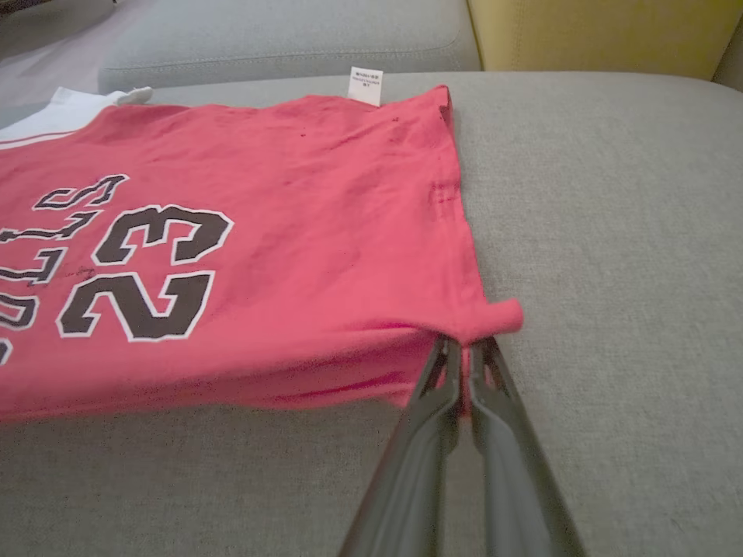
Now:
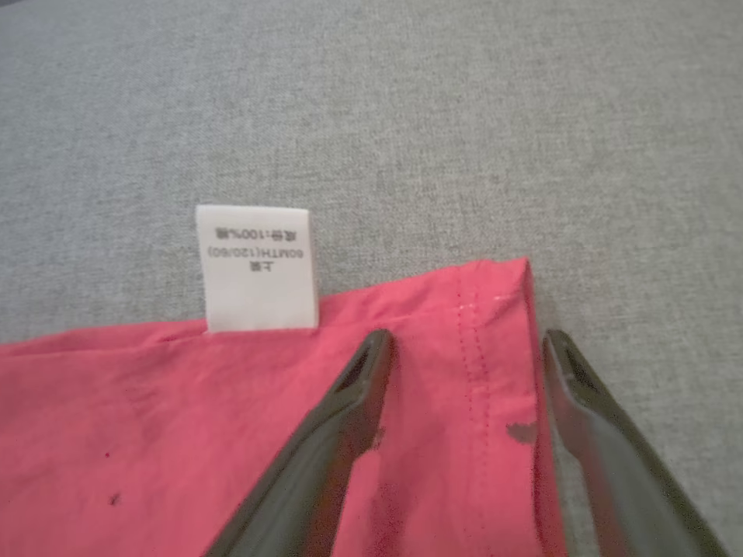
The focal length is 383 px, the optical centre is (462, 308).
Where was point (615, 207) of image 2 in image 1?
[566, 155]
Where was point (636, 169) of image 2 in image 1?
[578, 145]
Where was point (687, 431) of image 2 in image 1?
[595, 227]
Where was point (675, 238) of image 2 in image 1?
[594, 167]
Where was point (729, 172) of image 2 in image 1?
[624, 150]
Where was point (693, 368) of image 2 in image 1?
[600, 208]
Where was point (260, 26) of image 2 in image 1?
[402, 89]
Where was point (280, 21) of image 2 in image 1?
[412, 88]
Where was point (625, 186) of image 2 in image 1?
[572, 149]
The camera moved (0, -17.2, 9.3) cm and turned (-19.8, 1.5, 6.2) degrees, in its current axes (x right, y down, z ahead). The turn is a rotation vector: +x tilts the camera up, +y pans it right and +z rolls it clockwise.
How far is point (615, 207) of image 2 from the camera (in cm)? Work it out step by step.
Match in image 1: (566, 155)
Lens distortion: small
Without the rotation = (566, 155) rotated by (19.8, -1.5, -6.2) degrees = (550, -43)
Parallax in y = -43 − 207 = -250 px
Pixels from centre = -43 − 308 = -351 px
Depth = (focal length × move down − pixels from centre × move ahead) ÷ parallax = (383 × (-17.2) − (-351) × 9.3) ÷ (-250) = (-6587.6 − (-3264.3)) ÷ (-250) = -3323.3 ÷ (-250) = 13.3 cm
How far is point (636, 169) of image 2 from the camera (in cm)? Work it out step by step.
Match in image 1: (578, 145)
Lens distortion: small
Without the rotation = (578, 145) rotated by (19.8, -1.5, -6.2) degrees = (565, -60)
Parallax in y = -60 − 169 = -229 px
Pixels from centre = -60 − 308 = -368 px
Depth = (focal length × move down − pixels from centre × move ahead) ÷ parallax = (383 × (-17.2) − (-368) × 9.3) ÷ (-229) = (-6587.6 − (-3422.4)) ÷ (-229) = -3165.2 ÷ (-229) = 13.8 cm
